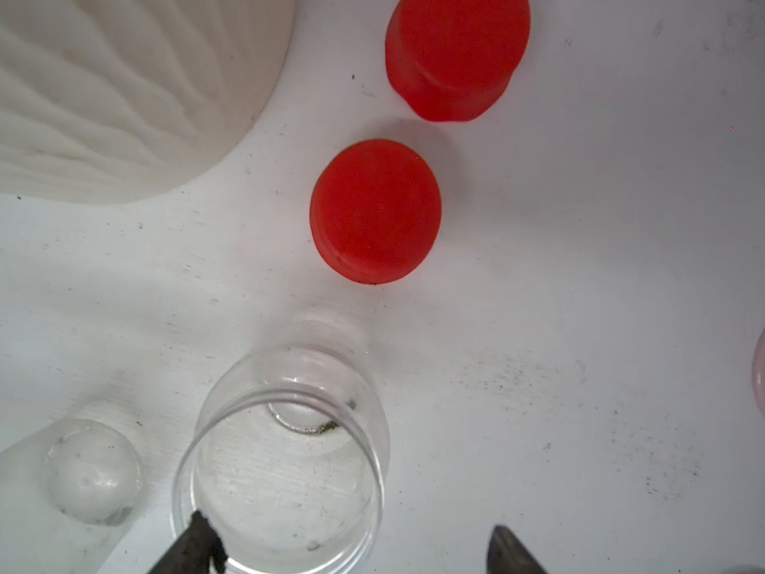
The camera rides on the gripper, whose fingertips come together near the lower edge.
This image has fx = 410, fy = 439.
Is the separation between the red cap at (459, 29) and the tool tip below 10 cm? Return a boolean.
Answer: false
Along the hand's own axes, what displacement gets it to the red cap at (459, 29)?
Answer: right by 5.2 cm, up by 11.4 cm, forward by 17.3 cm
